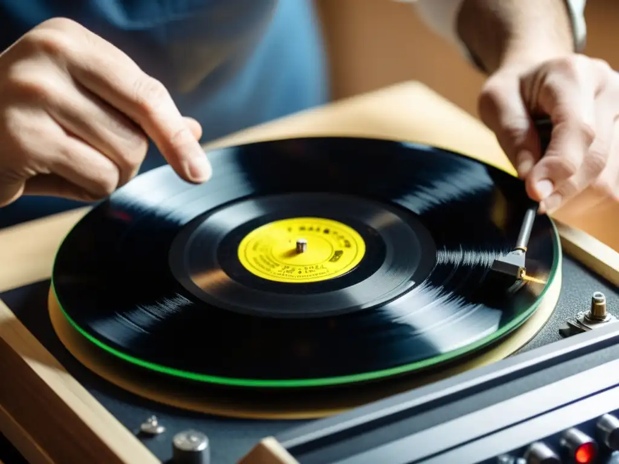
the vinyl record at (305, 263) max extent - 29.9 cm
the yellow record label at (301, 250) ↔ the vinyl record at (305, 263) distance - 1.3 cm
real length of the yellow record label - 7.7 cm
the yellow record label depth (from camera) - 77.5 cm
